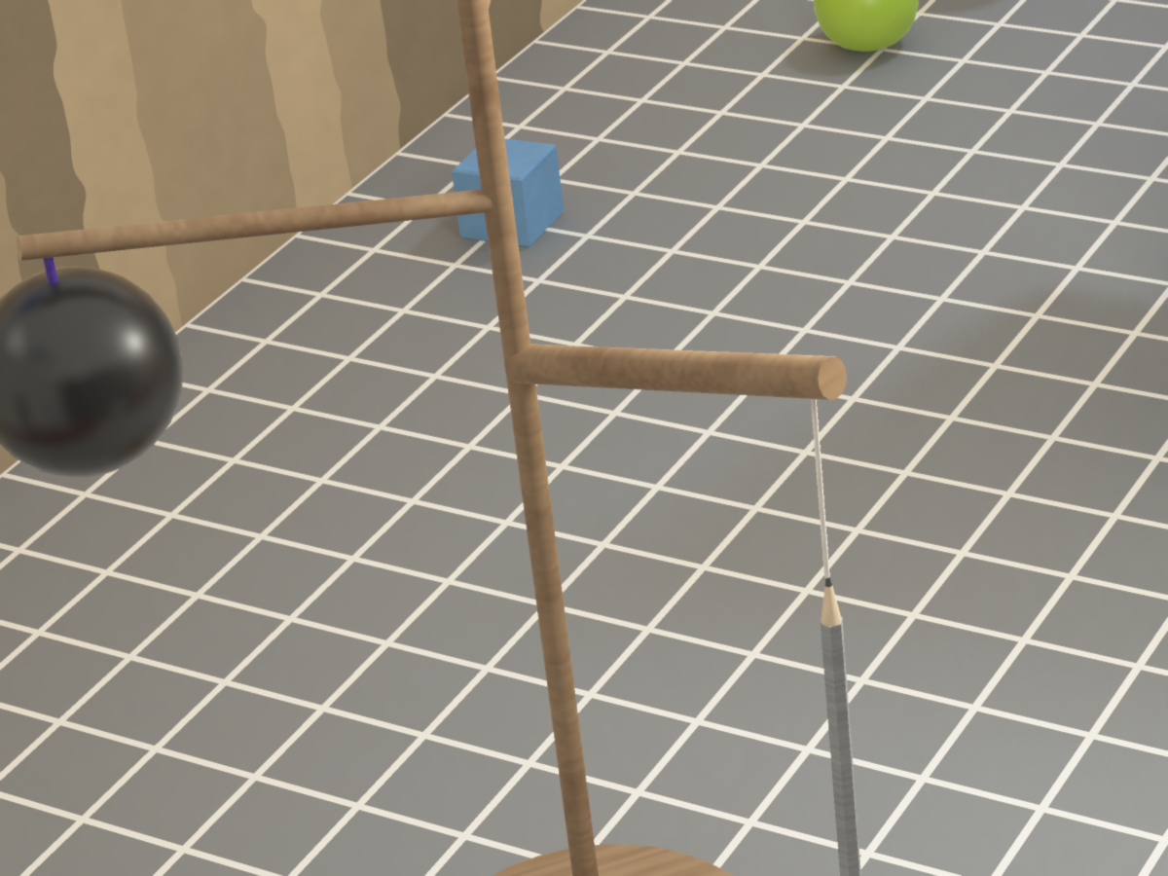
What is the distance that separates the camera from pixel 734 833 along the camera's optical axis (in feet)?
4.269

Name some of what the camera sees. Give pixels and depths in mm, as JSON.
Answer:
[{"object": "ball", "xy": [85, 372], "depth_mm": 1006}]

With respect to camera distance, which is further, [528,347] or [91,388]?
[528,347]

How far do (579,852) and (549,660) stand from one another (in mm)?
85

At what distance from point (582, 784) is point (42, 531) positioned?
1.491ft

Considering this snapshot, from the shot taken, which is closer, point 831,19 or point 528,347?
point 528,347

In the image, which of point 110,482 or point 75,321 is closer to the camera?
point 75,321

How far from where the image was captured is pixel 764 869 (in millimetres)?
1280

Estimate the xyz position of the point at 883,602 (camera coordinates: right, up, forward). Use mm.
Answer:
(130, -71, 1427)

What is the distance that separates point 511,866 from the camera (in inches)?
50.22

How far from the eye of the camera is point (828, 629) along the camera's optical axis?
1.047m

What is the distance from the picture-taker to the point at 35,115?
5.147ft

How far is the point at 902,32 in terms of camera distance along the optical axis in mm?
1887

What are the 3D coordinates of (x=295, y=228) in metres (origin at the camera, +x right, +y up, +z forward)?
(-0.091, 0.066, 1.036)

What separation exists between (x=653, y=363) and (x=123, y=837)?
41.1cm

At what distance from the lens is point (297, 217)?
1.035 meters

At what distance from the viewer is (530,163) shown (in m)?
1.732

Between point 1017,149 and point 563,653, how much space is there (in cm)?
71.4
